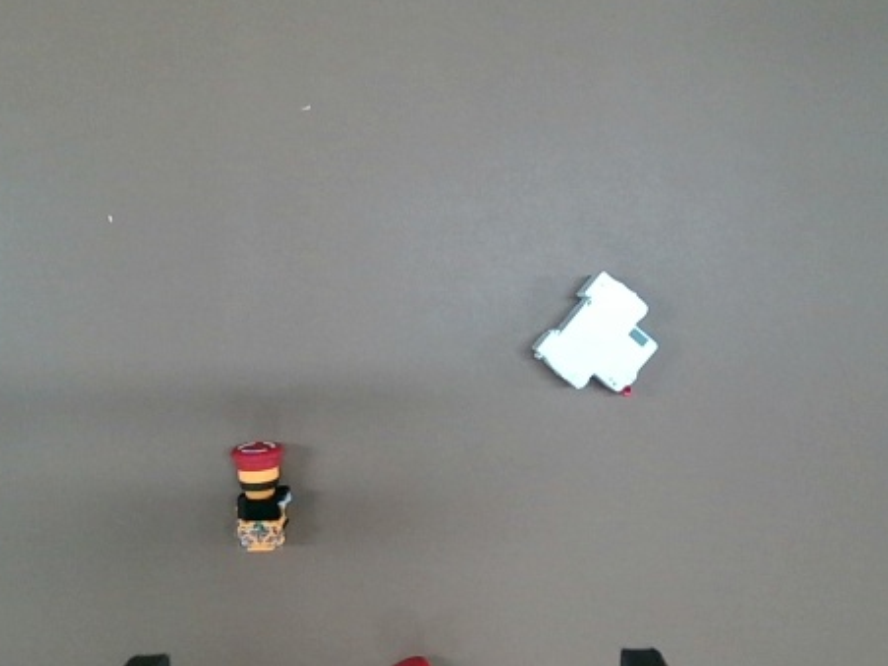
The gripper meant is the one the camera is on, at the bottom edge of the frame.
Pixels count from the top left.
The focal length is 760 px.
Looking at this frame, should the TCP go left to align with the white breaker-like block? Answer: No
Does the TCP fall short of the white breaker-like block after 0.2 m along its heading? Answer: Yes
